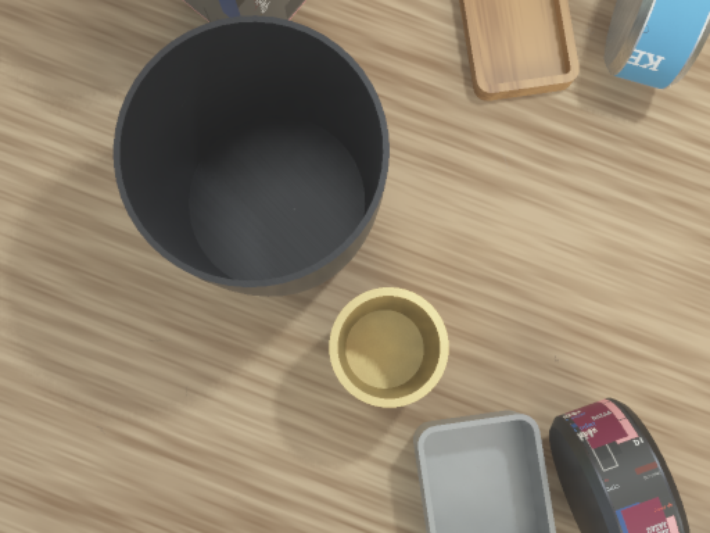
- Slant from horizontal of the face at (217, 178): 0°
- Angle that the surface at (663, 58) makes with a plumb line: 26°
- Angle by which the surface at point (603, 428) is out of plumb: 37°
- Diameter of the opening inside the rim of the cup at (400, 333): 0.047 metres
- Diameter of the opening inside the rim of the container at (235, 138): 0.107 metres
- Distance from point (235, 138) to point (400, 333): 0.139 metres
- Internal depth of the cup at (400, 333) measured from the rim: 0.060 metres
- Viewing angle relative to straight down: 6°
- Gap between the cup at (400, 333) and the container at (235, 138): 0.015 metres
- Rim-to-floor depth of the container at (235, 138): 0.124 metres
